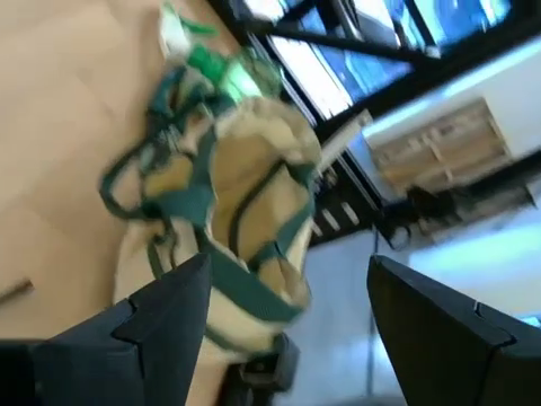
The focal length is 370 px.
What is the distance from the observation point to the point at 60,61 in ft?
1.046

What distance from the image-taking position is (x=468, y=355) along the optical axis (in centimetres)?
6.4

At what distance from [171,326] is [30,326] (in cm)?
22.2

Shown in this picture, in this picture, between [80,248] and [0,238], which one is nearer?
[0,238]

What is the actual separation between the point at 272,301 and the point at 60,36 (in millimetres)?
311

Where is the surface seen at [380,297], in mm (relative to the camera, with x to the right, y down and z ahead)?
(29, 25, 97)

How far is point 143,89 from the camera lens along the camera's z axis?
0.386 metres

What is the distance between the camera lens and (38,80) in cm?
29.6

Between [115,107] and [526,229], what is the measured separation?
3.721 metres

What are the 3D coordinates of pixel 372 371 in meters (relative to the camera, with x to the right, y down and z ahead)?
(0.632, 1.050, 2.280)

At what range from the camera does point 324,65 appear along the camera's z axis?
2.547ft

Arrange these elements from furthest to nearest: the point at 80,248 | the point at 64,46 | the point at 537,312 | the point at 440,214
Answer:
the point at 537,312 → the point at 440,214 → the point at 64,46 → the point at 80,248

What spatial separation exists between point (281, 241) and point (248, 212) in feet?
0.287

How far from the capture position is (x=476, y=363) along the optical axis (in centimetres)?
6.3

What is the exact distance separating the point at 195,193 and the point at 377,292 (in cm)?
13.1

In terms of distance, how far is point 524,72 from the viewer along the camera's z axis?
2.971m

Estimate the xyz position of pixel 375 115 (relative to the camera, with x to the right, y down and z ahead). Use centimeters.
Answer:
(17.2, -14.3, 60.6)

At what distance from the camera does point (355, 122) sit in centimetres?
60.3

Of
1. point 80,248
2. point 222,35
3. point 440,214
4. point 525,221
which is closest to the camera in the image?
point 80,248

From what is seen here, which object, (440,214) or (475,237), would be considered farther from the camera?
(475,237)

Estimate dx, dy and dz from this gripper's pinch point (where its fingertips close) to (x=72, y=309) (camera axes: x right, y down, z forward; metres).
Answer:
(-0.149, 0.057, 0.148)

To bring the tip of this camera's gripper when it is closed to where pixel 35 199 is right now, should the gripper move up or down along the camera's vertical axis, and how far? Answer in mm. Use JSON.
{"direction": "up", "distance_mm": 23}

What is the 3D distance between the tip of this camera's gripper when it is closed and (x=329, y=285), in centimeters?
221.4

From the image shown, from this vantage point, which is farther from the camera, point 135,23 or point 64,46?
point 135,23

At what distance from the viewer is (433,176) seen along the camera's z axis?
12.151ft

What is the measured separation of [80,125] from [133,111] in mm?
65

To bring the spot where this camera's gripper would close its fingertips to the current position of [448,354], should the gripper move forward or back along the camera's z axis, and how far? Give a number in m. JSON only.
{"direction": "back", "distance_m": 0.040}
